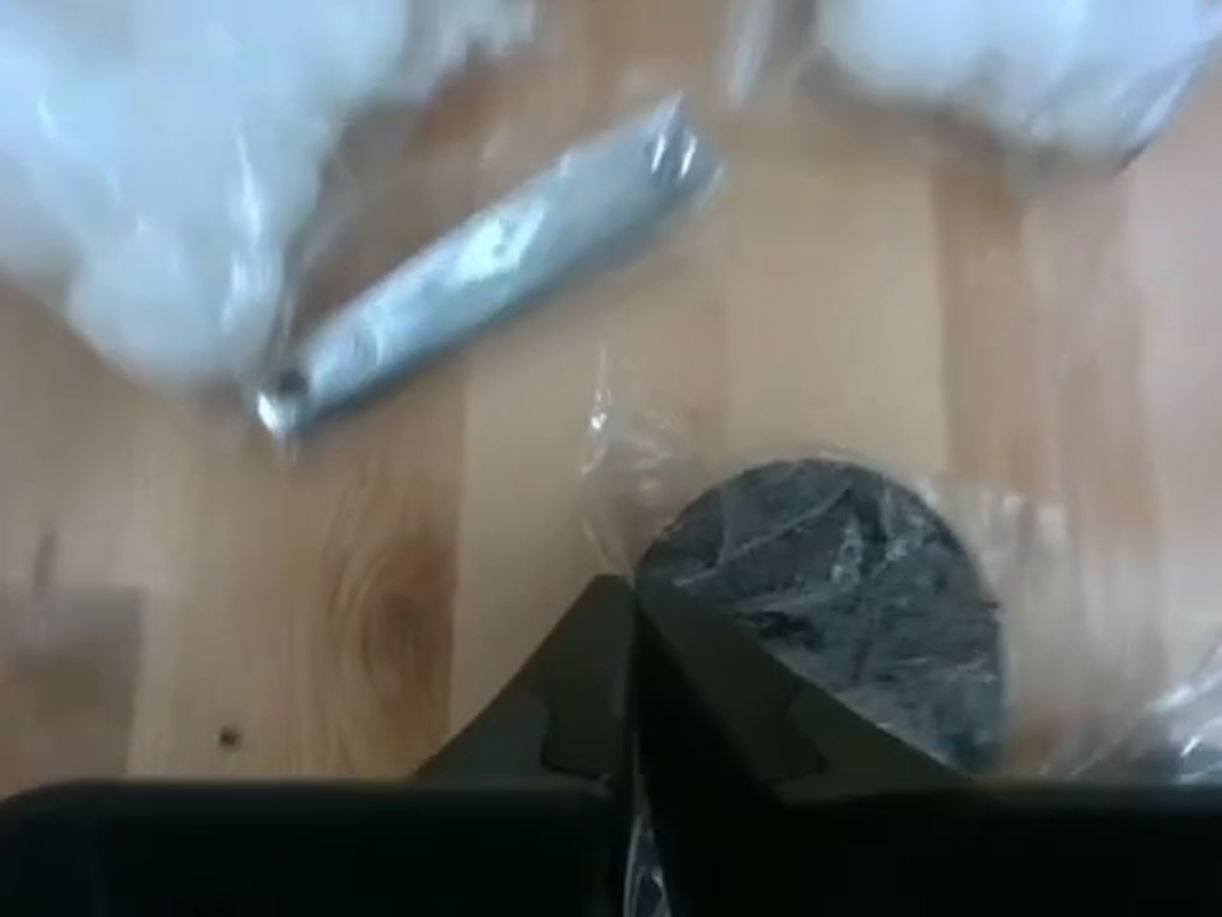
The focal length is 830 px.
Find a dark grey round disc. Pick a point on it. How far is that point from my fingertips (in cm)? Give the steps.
Where the fingertips would meet: pixel (641, 611), depth ~ 11.0 cm
Dark grey round disc: pixel (805, 548), depth ~ 13.3 cm
Forward = object depth - fingertip depth = 13.3 - 11.0 = 2.3 cm
Right of the fingertips ~ 2.9 cm
Down from the fingertips ~ -0.6 cm
Distance = sqrt(forward**2 + right**2 + down**2) = sqrt(2.3**2 + 2.9**2 + (-0.6)**2) = 3.7 cm
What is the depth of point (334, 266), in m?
0.128
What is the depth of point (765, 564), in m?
0.131
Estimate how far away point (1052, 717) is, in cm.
14.5
